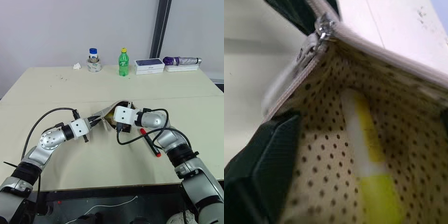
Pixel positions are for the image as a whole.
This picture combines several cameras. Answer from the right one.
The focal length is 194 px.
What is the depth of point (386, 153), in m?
0.134
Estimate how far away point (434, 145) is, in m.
0.105
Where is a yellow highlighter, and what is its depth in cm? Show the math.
Pixel: (369, 161)
Edges: (354, 161), (383, 155)
Apparent size = √((383 − 354)² + (161 − 155)²) = 30 px
Physical size ≈ 2.0 cm
Distance from the camera = focal length × physical size / apparent size = 194 × 2.0 / 30 = 12.9 cm
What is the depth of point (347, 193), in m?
0.119
